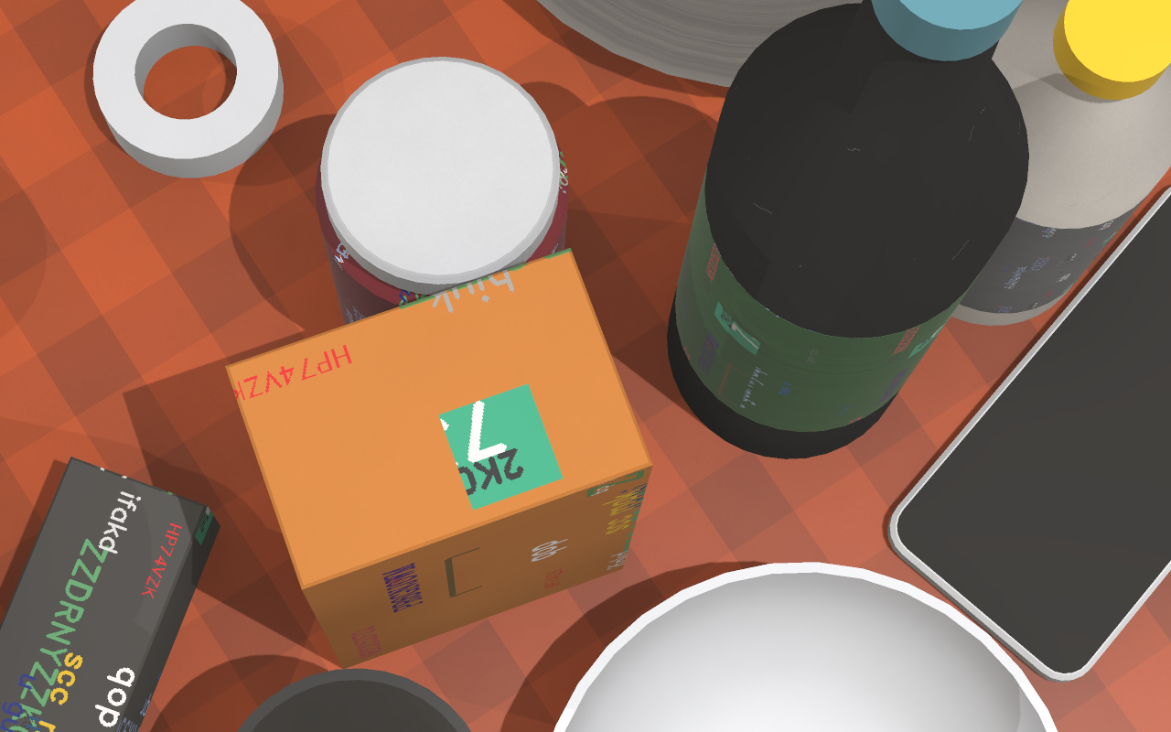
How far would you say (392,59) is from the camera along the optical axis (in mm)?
791

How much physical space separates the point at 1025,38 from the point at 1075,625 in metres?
0.196

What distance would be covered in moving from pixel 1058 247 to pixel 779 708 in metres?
0.163

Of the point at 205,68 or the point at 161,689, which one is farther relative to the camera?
the point at 205,68

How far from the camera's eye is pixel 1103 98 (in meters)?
0.623

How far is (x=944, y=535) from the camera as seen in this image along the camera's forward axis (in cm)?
75.1

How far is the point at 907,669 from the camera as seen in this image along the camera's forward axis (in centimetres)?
72.7

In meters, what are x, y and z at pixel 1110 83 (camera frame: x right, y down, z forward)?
(0.131, -0.071, 0.613)

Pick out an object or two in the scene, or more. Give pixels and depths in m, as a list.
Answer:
- bottle (843, 218): 0.563 m
- box (447, 457): 0.597 m

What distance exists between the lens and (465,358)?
60.3 cm

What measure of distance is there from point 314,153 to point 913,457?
21.3 cm

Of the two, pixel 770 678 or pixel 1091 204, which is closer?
pixel 1091 204

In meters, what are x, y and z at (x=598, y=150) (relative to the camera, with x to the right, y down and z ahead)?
(0.004, -0.069, 0.786)

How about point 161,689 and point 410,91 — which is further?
point 161,689

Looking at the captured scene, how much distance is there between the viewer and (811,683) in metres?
0.737

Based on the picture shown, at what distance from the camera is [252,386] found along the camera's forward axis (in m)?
0.599

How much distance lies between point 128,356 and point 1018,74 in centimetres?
29.3

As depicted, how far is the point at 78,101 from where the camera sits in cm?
78.5
